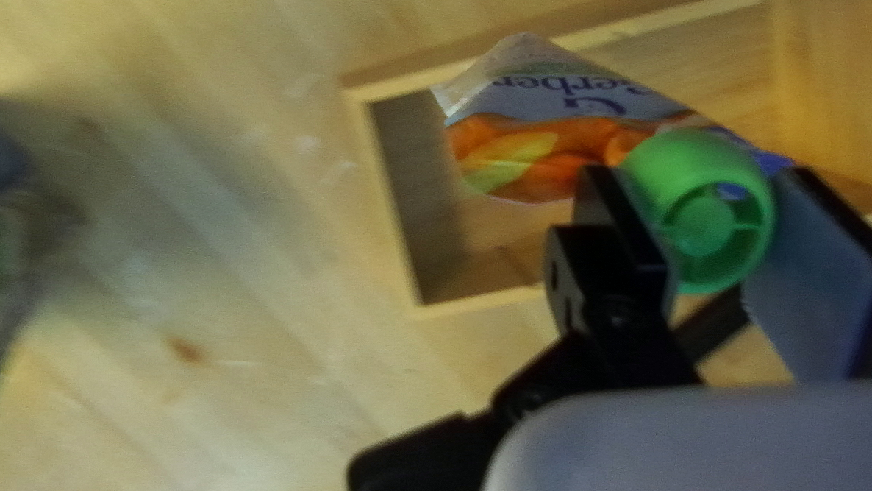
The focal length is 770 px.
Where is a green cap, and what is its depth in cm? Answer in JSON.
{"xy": [698, 177], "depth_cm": 14.5}
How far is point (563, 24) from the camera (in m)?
0.380
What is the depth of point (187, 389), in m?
0.453
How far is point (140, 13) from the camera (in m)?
0.390
